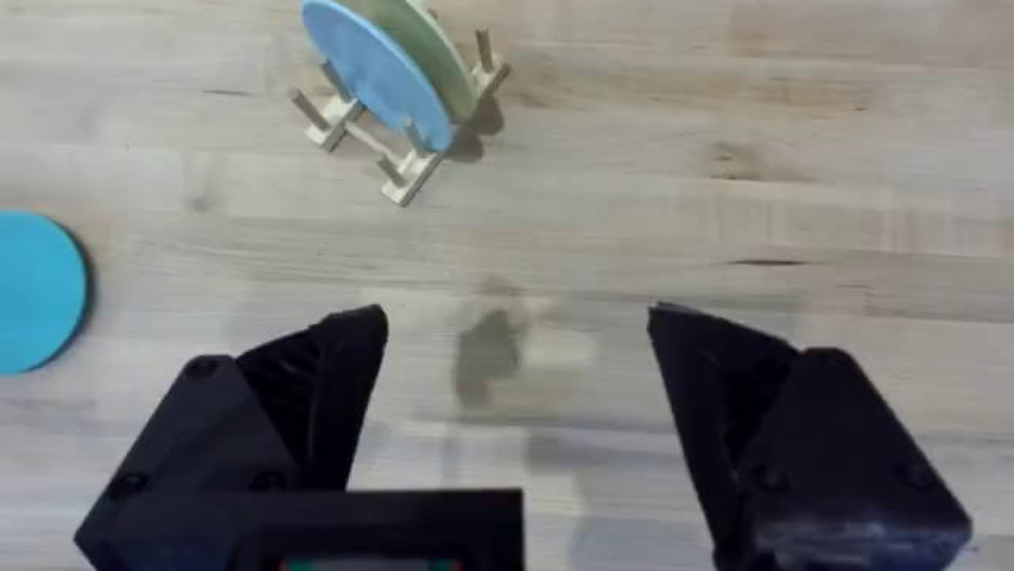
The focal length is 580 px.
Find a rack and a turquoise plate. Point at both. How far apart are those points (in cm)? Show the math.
Rack: pixel (415, 168), depth: about 40.1 cm
Turquoise plate: pixel (34, 292), depth: about 40.7 cm
Offset in the image plane: about 28.3 cm
Depth offset = 40.7 - 40.1 = 0.6 cm
Distance = sqrt(offset in the image plane^2 + depth offset^2) = sqrt(28.3^2 + 0.6^2) = 28.3 cm
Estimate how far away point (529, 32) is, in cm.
42.5
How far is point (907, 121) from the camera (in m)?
0.416
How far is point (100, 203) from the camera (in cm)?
41.8
